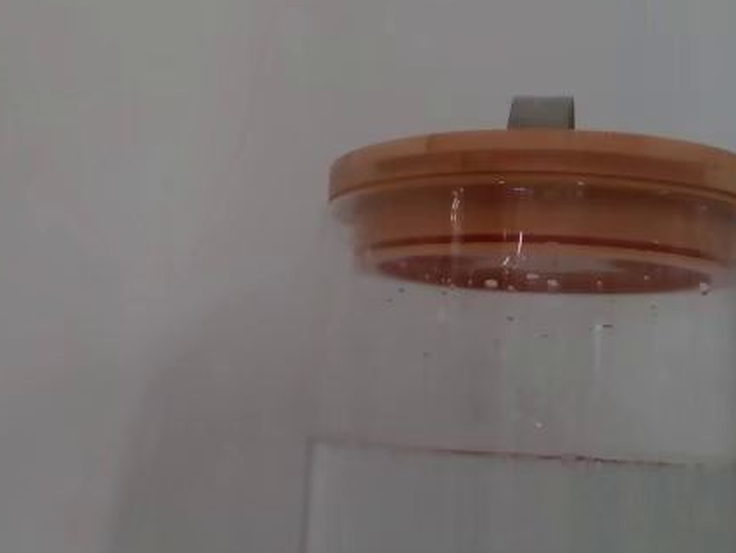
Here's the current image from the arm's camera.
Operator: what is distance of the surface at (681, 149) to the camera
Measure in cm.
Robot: 29.5 cm
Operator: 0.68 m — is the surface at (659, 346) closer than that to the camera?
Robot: yes
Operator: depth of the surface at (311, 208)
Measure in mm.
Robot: 444 mm
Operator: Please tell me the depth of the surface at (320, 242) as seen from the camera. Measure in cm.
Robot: 44.2 cm
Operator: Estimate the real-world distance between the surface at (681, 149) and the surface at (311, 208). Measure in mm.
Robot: 187 mm
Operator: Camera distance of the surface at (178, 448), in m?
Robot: 0.418 m
